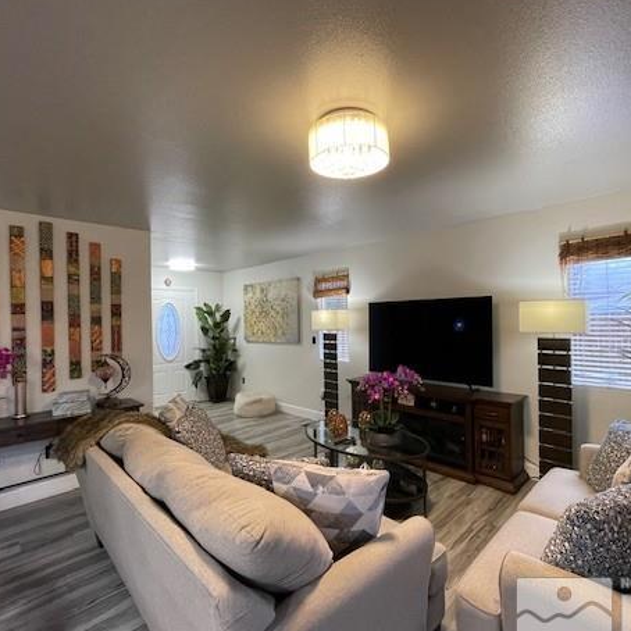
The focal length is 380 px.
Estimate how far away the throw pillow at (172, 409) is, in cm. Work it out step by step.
Edges: (184, 396), (162, 420)
Actual size ≈ 19.8 cm
Size in the image = √((184 − 162)² + (420 − 396)²) = 33 px
Depth = focal length × actual size / size in the image = 380 × 19.8 / 33 = 228.0 cm
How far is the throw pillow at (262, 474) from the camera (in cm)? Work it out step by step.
Edges: (228, 461), (328, 464)
Actual size ≈ 38.7 cm
Size in the image = √((328 − 228)² + (464 − 461)²) = 100 px
Depth = focal length × actual size / size in the image = 380 × 38.7 / 100 = 147.1 cm
